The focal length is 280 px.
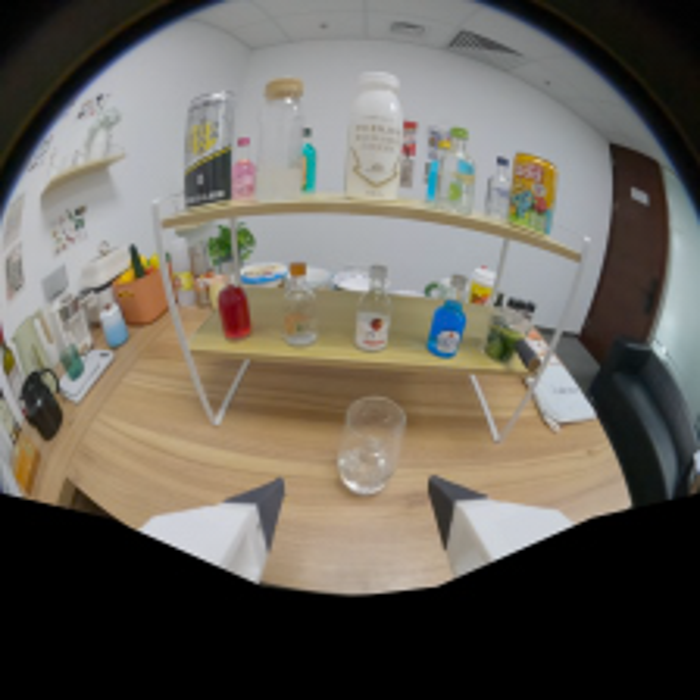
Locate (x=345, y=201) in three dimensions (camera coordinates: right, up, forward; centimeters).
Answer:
(-0.4, 13.0, 21.1)

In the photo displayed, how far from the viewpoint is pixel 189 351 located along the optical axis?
0.311 meters

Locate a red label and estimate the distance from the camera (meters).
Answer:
[373, 314], 0.292 meters

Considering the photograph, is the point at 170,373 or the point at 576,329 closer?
the point at 170,373

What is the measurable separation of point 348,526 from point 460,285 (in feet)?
1.031

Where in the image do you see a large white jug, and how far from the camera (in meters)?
[373,139], 0.184 meters

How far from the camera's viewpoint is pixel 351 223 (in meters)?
1.889

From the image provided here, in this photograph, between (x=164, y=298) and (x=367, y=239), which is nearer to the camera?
(x=164, y=298)

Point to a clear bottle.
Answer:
(301, 307)

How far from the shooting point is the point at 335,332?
1.160ft

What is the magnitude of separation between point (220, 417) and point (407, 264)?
194.5 cm

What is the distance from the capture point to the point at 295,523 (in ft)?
0.942

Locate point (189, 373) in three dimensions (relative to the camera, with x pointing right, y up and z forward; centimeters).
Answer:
(-33.7, -4.5, 50.1)

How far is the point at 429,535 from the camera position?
27.7 centimetres

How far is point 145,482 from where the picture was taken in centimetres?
28.7

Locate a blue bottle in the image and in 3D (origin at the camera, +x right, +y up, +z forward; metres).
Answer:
[448,326], at (0.111, 0.029, 0.294)

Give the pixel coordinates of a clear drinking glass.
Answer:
(370, 445)

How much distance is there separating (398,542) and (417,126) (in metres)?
2.208

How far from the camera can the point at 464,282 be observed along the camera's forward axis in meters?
0.274

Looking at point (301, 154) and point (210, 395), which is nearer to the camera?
point (301, 154)

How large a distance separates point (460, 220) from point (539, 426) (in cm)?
43.2

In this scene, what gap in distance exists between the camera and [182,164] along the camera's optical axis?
987mm

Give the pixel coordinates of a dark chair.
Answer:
(657,414)
